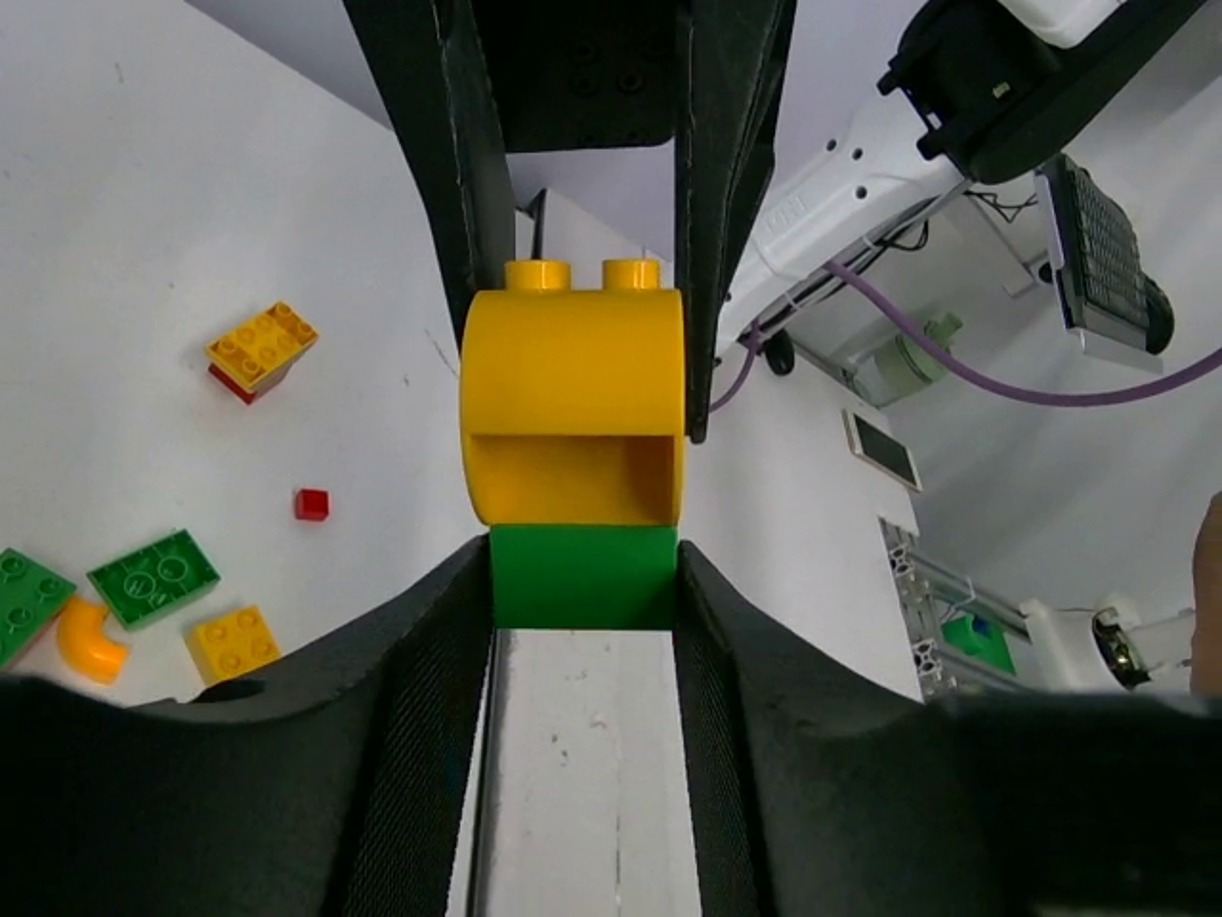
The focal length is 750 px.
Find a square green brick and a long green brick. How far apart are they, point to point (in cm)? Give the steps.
Square green brick: at (562, 577), depth ≈ 12.4 cm
Long green brick: at (35, 591), depth ≈ 31.2 cm
Gap across the image ≈ 23.7 cm
Depth gap = 31.2 - 12.4 = 18.8 cm
Distance = √(gap across the image² + depth gap²) = √(23.7² + 18.8²) = 30.3 cm
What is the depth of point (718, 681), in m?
0.08
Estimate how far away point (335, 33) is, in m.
0.64
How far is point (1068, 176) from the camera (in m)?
0.61
